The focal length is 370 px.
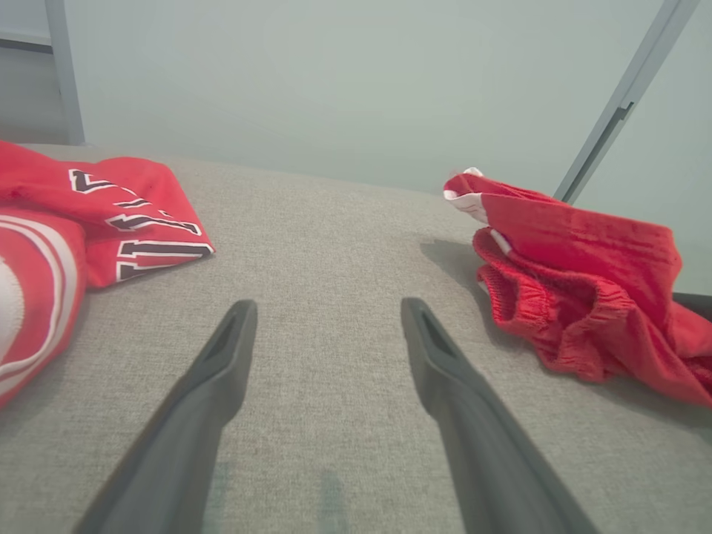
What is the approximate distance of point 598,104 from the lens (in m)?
0.697

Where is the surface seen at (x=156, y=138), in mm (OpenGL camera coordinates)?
(-340, 220, -603)

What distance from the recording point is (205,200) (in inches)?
11.99

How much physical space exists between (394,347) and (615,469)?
0.411ft

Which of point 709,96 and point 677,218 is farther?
point 677,218

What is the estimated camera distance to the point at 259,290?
22.5 cm

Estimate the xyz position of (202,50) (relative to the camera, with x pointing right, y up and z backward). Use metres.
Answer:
(-0.232, 0.329, -0.533)

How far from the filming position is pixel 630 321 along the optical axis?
0.200 metres

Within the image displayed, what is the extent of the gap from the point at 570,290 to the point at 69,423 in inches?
10.29

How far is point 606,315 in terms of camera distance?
0.197 meters

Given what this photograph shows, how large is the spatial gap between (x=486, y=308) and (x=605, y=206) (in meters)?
0.760

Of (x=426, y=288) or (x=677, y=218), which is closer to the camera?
(x=426, y=288)

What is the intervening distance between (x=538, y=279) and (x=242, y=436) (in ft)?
0.625

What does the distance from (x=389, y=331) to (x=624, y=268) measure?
0.136m

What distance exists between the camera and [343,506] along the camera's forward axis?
14.8 centimetres

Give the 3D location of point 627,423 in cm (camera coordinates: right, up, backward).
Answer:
(15.4, -8.9, -21.6)

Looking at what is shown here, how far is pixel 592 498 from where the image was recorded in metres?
0.179

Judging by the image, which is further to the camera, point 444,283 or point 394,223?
point 394,223

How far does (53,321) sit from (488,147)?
730 mm

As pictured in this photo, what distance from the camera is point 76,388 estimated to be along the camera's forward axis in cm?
15.2

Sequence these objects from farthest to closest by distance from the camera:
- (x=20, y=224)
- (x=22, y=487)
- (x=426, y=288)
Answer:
(x=426, y=288) > (x=20, y=224) > (x=22, y=487)

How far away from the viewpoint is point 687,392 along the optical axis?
0.208 meters

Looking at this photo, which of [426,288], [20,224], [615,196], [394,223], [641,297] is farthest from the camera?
[615,196]
